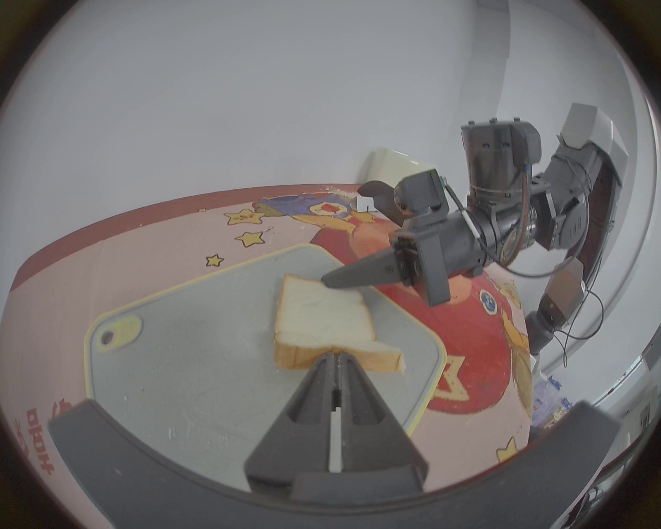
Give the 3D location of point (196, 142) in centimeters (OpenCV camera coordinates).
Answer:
(-25.4, -23.3, 25.0)

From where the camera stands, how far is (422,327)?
15.7 cm

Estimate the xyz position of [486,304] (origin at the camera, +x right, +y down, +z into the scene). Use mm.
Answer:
(240, 62, 215)

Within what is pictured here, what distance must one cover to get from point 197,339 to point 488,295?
382mm

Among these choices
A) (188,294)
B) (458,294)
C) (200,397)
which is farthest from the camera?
(458,294)

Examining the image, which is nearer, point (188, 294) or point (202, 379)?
point (202, 379)

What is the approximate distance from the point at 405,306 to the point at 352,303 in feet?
0.23

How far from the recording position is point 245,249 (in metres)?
0.20

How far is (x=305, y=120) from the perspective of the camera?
1.233 feet

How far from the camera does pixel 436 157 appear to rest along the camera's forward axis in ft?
3.44

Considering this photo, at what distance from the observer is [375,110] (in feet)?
1.64

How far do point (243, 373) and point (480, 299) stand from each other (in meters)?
0.31

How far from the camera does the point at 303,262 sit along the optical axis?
0.20 metres

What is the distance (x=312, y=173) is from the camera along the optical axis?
49.4cm

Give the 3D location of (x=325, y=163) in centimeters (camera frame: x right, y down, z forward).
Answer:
(-1.4, -30.8, 50.4)

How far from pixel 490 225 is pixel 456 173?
135.0 cm

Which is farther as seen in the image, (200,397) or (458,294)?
(458,294)

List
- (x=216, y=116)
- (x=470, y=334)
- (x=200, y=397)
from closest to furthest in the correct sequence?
(x=200, y=397)
(x=470, y=334)
(x=216, y=116)

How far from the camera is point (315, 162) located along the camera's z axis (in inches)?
18.86

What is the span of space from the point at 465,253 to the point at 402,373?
4.17 inches

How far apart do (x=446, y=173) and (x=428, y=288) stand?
1.44 metres

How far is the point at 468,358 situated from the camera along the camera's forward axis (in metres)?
0.14

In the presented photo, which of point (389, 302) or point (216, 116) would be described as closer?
point (389, 302)
